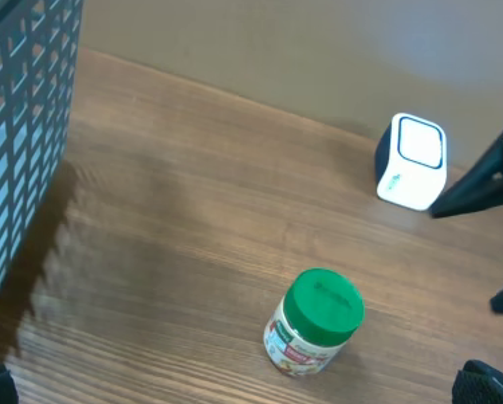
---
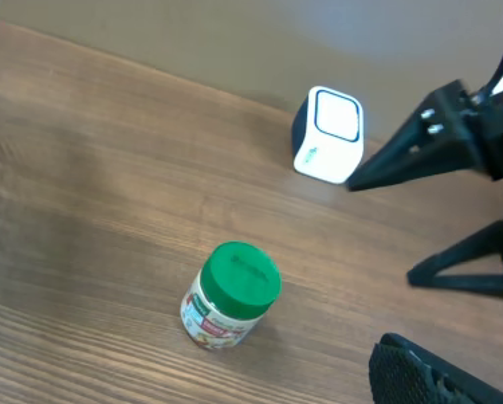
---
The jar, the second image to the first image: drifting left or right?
right
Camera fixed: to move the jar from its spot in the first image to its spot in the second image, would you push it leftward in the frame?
yes
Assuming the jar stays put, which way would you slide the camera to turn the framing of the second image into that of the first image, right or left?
left
